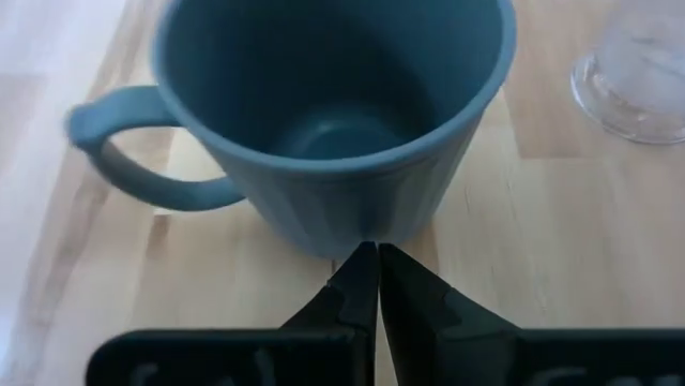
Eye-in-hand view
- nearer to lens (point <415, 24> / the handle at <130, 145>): Point <415, 24>.
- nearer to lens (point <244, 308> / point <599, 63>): Point <244, 308>.
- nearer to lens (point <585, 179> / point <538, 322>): Point <538, 322>.
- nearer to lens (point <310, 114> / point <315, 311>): Point <315, 311>.
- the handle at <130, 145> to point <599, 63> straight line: 10.1 inches.
